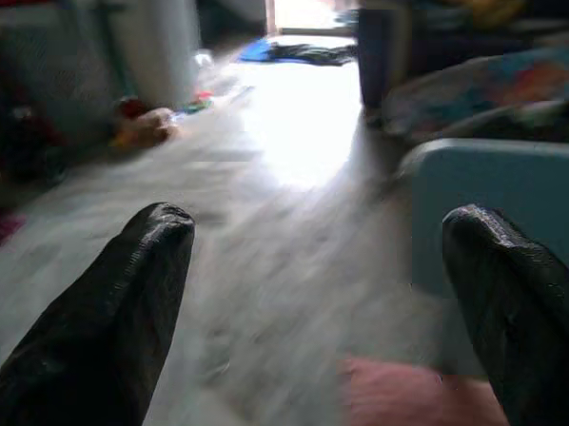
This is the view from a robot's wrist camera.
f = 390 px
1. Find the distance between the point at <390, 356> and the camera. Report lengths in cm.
86.0
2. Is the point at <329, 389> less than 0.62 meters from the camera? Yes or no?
no
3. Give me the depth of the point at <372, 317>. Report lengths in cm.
93.2
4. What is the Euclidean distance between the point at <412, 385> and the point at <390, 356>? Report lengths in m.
0.421
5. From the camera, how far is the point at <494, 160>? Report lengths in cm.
35.0
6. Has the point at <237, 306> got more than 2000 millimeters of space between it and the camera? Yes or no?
no
